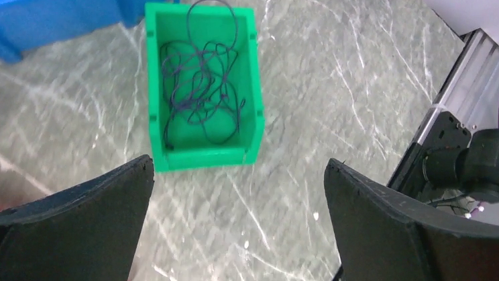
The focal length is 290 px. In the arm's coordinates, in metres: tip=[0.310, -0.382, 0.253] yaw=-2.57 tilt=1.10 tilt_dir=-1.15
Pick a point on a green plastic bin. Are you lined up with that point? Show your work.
Green plastic bin: pixel (195, 153)
Going straight down, the gripper lands at: (196, 174)
Offset right in the picture: about -0.006 m
Offset up in the picture: about 0.022 m
Picture right, in the arm's axes = (cos(yaw), sin(yaw)) = (cos(-2.57), sin(-2.57)) = (-0.841, -0.541)
Picture up, in the arm's axes = (-sin(yaw), cos(yaw)) = (0.541, -0.841)
Move = offset right * picture right + offset up * picture up = -0.006 * (-0.841, -0.541) + 0.022 * (0.541, -0.841) = (0.017, -0.015) m
Goal = tip + move = (0.310, -0.382) + (0.017, -0.015) = (0.327, -0.397) m
Length of the move = sqrt(0.017^2 + (-0.015)^2) = 0.023 m
Lined up (within 0.02 m)? 0.023 >= 0.02, so no
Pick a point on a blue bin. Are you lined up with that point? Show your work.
Blue bin: pixel (29, 17)
Going straight down, the gripper lands at: (196, 174)
Offset right in the picture: about -0.174 m
Offset up in the picture: about 0.143 m
Picture right, in the arm's axes = (cos(yaw), sin(yaw)) = (cos(-2.57), sin(-2.57)) = (-0.841, -0.541)
Picture up, in the arm's axes = (-sin(yaw), cos(yaw)) = (0.541, -0.841)
Move = offset right * picture right + offset up * picture up = -0.174 * (-0.841, -0.541) + 0.143 * (0.541, -0.841) = (0.224, -0.026) m
Goal = tip + move = (0.310, -0.382) + (0.224, -0.026) = (0.534, -0.408) m
Length of the move = sqrt(0.224^2 + (-0.026)^2) = 0.226 m
Lined up (within 0.02 m)? 0.226 >= 0.02, so no
